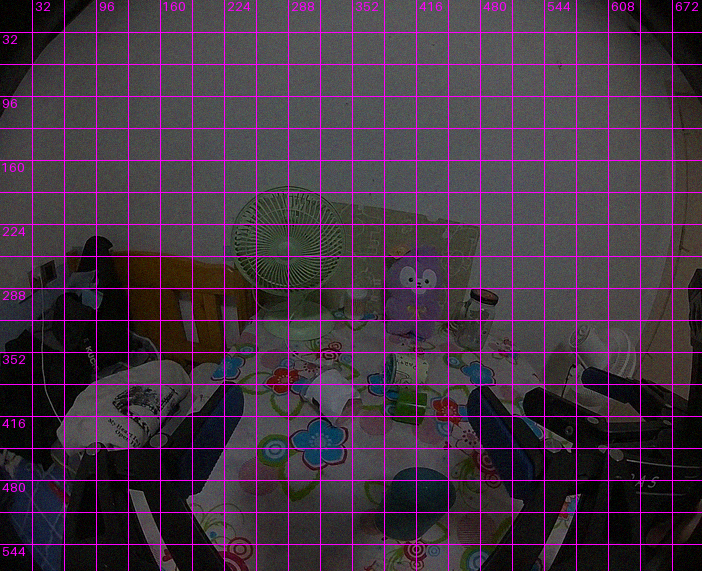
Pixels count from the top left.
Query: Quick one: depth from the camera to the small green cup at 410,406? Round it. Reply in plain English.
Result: The camera is 15 inches from the small green cup at 410,406.
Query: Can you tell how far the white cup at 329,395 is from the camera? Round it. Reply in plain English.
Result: That's 15 inches.
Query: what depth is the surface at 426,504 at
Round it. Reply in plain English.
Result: Roughly 7 inches from the viewpoint.
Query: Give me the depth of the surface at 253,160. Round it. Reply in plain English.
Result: Depth: 23 inches.
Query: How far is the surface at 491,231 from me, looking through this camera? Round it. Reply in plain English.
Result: Maybe 25 inches.
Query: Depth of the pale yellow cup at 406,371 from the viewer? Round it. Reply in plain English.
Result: 18 inches.
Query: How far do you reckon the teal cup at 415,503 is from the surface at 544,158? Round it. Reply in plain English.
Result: I get 33 inches.
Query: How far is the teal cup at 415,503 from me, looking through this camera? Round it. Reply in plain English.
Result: Depth: 7 inches.
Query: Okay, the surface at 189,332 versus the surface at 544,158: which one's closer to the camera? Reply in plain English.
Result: The surface at 544,158 is nearer.
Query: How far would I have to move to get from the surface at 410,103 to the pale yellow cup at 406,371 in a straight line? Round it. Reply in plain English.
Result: Best guess: 24 inches.
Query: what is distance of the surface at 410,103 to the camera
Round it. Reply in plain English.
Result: Looks like 20 inches.
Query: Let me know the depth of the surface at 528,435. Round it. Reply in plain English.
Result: Its depth is about 3 inches.
